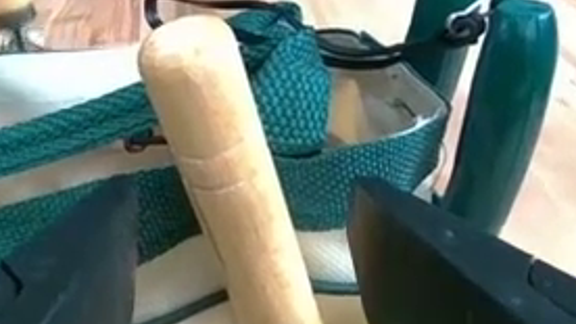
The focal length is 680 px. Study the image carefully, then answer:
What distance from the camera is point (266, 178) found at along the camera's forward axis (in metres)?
0.121

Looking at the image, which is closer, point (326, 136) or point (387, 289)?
point (387, 289)

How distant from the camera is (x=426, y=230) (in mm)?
87

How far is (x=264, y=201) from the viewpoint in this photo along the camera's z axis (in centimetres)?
12.2

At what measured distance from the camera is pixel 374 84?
0.516ft

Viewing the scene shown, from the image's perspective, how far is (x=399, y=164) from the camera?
0.145m

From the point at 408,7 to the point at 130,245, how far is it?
0.548 m

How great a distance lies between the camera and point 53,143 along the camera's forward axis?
16.0 centimetres

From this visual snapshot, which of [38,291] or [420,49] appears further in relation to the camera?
[420,49]

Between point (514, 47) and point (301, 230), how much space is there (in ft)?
0.184

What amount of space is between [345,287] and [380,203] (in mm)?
61

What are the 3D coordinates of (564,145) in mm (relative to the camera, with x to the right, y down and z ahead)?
(157, -11, 418)

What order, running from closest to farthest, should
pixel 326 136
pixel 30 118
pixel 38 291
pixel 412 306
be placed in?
pixel 38 291, pixel 412 306, pixel 326 136, pixel 30 118

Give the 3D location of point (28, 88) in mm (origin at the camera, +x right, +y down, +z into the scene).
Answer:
(-73, -20, 180)

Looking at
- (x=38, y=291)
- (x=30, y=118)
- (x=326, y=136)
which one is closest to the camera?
(x=38, y=291)

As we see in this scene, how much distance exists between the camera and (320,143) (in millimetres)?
140

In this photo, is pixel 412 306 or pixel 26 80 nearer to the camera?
pixel 412 306

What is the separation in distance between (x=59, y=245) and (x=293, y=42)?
8.3 centimetres

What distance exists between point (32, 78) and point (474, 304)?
145mm

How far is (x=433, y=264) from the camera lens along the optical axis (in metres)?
0.081

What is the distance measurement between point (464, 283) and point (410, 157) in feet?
0.236

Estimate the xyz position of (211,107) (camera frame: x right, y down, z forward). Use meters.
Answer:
(-0.013, -0.009, 0.110)

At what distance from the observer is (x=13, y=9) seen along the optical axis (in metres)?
0.186
